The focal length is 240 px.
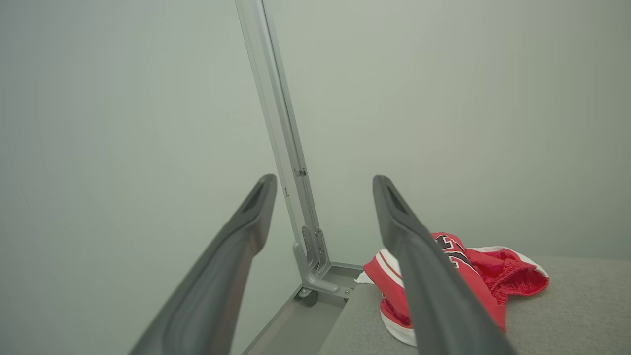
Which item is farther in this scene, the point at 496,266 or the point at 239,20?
the point at 239,20

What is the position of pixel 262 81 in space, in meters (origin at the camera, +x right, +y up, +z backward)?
(-0.156, 0.265, -0.722)

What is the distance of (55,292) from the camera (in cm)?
34.1

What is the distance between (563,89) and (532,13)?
17.3 centimetres

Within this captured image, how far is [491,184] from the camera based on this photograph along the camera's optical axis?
1.996 feet

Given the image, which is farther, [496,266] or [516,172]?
[516,172]

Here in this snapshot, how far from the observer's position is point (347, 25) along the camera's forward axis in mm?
630

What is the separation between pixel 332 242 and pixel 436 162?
1.583ft

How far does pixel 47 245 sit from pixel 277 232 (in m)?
0.55

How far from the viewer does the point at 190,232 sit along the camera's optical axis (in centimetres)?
53.5

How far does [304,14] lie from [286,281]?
83.4 cm

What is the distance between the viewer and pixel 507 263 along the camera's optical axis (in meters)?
0.36

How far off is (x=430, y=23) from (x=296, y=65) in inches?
14.69

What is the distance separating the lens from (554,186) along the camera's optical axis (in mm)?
546

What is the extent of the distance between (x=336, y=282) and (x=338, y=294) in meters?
0.09

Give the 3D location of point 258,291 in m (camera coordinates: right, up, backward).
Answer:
(-0.172, -0.364, -0.722)

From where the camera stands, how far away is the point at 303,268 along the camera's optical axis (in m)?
0.88

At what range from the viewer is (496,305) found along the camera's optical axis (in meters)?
0.27

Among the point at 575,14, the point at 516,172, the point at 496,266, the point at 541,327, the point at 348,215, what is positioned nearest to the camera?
the point at 541,327

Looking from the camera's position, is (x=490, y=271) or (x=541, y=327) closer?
(x=541, y=327)

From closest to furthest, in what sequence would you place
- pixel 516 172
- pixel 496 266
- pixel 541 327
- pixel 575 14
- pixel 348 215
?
pixel 541 327 < pixel 496 266 < pixel 575 14 < pixel 516 172 < pixel 348 215

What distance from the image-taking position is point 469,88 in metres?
0.57

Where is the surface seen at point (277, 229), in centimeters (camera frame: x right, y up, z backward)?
(-12.3, -19.4, -79.7)
